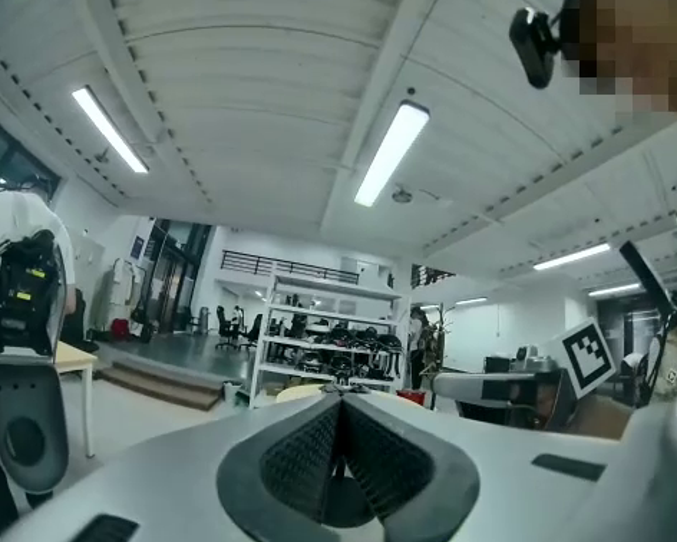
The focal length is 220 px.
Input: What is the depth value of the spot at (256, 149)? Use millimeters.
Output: approximately 2021 mm
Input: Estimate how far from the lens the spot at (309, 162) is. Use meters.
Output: approximately 2.171 m
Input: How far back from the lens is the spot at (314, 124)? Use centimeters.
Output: approximately 168.7 cm
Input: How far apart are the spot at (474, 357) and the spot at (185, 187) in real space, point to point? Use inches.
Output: approximately 290.4 in
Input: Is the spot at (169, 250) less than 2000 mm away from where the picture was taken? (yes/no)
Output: no
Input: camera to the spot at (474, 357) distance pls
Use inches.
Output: approximately 207.8 in
